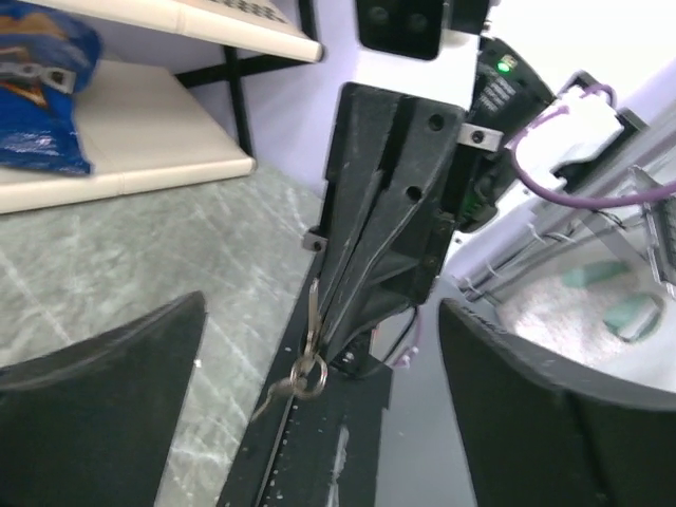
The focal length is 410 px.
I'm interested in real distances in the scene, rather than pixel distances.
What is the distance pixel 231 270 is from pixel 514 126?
0.377 m

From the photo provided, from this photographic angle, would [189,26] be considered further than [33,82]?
No

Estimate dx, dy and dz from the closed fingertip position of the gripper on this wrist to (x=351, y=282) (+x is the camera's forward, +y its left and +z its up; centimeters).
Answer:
(1.7, -1.2, 0.7)

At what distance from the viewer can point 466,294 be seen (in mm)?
843

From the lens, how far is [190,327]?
0.444ft

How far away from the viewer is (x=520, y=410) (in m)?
0.081

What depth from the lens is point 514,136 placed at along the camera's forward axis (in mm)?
259

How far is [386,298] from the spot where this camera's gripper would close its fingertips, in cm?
6.7

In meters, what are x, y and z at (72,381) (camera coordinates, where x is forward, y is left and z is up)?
(0.075, 0.049, -0.023)

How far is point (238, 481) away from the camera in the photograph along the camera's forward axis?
36.7 centimetres

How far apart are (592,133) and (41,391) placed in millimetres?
467

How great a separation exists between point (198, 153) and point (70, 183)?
0.196 m

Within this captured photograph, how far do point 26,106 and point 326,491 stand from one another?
47.6 cm

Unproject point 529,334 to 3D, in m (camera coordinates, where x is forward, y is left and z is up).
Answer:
(0.804, -0.377, -0.153)

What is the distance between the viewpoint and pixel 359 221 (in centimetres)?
17.8

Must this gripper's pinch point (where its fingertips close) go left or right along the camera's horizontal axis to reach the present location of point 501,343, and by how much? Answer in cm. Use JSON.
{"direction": "right", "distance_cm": 4.5}

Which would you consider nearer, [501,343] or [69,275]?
[501,343]

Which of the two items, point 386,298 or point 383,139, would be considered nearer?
point 383,139

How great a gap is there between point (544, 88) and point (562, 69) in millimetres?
510

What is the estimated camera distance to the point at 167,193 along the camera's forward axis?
54.6 cm

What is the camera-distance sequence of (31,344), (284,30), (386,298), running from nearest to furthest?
(386,298) → (31,344) → (284,30)

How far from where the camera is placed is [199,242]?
52.3 centimetres

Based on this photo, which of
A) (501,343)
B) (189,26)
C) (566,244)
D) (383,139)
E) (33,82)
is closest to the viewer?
(501,343)

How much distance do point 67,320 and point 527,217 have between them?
0.722 m

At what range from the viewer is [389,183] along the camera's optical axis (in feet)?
0.615

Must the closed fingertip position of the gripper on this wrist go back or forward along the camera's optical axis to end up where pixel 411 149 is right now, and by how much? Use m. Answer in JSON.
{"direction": "forward", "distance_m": 0.031}

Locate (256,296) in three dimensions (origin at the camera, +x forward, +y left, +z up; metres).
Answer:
(0.521, 0.101, -0.050)
